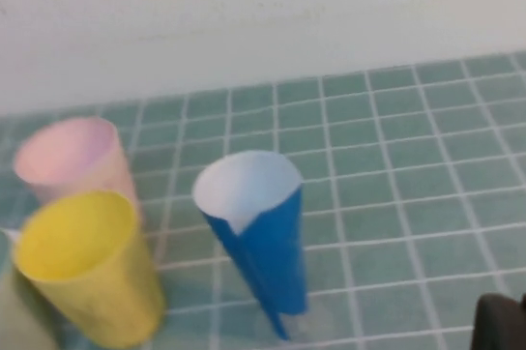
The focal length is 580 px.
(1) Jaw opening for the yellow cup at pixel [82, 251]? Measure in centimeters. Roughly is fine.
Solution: ~6 cm
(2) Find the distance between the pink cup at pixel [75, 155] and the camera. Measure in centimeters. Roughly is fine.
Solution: ~44 cm
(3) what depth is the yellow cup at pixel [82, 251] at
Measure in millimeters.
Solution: ~374 mm
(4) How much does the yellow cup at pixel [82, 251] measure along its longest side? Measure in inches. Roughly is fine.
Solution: ~4 in
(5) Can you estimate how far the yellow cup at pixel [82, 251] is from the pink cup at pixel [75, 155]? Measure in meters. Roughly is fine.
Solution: ~0.10 m
